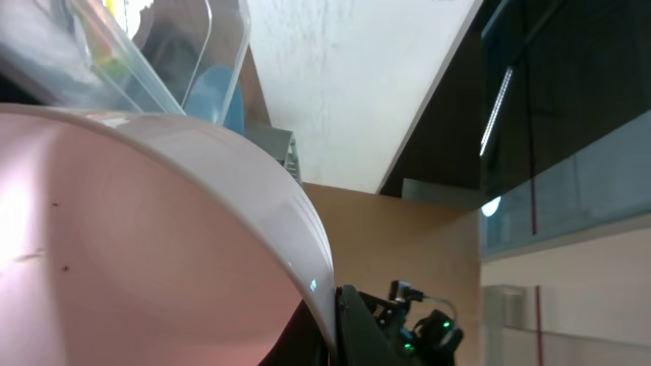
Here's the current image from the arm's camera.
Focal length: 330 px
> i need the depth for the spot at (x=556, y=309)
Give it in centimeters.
203.6
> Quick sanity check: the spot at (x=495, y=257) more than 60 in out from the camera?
yes
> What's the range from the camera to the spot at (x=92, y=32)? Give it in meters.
0.204
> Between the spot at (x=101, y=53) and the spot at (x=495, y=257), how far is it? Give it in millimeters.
2829
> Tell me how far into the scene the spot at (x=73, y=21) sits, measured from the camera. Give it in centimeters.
19.2
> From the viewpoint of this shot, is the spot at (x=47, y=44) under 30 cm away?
yes
